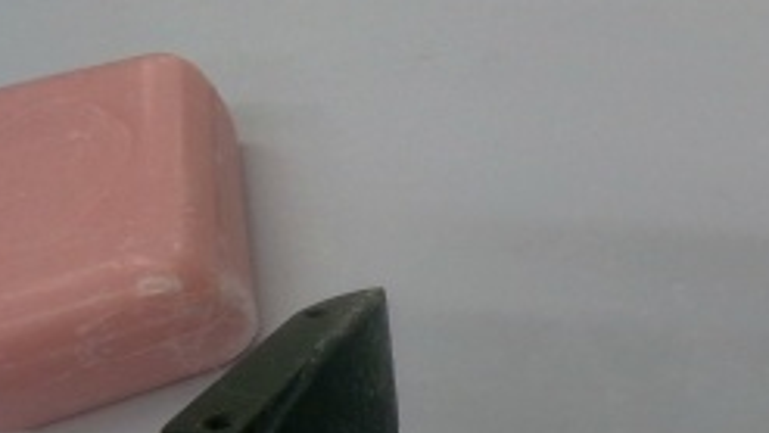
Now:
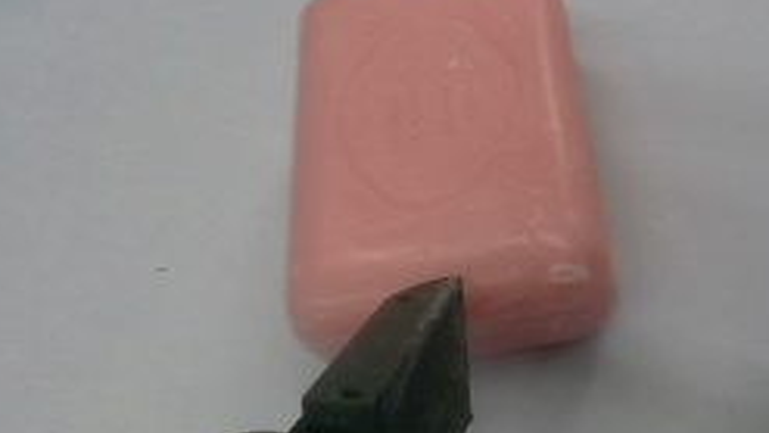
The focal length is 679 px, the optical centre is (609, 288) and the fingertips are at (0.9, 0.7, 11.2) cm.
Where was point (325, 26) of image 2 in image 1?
out of view
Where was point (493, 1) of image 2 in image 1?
[124, 85]
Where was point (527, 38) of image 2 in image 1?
[152, 108]
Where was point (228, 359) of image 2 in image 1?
out of view
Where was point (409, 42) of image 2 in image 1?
[36, 125]
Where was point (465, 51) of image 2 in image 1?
[88, 124]
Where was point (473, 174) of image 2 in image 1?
[74, 218]
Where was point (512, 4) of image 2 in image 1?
[142, 85]
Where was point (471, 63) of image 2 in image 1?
[92, 133]
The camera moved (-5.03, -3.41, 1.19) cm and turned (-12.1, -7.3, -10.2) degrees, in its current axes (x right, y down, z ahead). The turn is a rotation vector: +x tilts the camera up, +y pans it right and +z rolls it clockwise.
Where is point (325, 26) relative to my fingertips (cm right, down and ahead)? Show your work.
Same point in image 1: out of view, so can't triangulate
Depth ~ 12.6 cm
Right of the camera = (x - centre x) * depth / focal length = (325 - 609) * 12.6 / 679 = -5.3 cm
Down from the camera = (y - centre y) * depth / focal length = (26 - 288) * 12.6 / 679 = -4.9 cm
From the fingertips = (right, down, depth) - fingertips = (-5.3, -4.9, 12.6) - (0.9, 0.7, 11.2) = (-6.2, -5.6, 1.4) cm
Between the fingers? no
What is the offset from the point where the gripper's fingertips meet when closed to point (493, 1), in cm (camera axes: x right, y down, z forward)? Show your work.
Same point in image 1: (124, 85)
Lens distortion: small
With the camera's turn undone = (124, 85) rotated by (12.1, 7.3, 10.2) degrees = (259, -141)
Shift in x = 259 - 493 = -234 px
Pixels from centre = 259 - 609 = -350 px
Depth = (focal length * move right - pixels from centre * move ahead) / shift = (679 * (-5.03) - (-350) * 1.19) / (-234) = (-3415.37 - (-416.5)) / (-234) = -2998.87 / (-234) = 12.8 cm
Right of the camera = (x - centre x) * depth / focal length = (493 - 609) * 12.8 / 679 = -2.2 cm
Down from the camera = (y - centre y) * depth / focal length = (1 - 288) * 12.8 / 679 = -5.4 cm
From the fingertips = (right, down, depth) - fingertips = (-2.2, -5.4, 12.8) - (0.9, 0.7, 11.2) = (-3.1, -6.1, 1.6) cm
Between the fingers? no
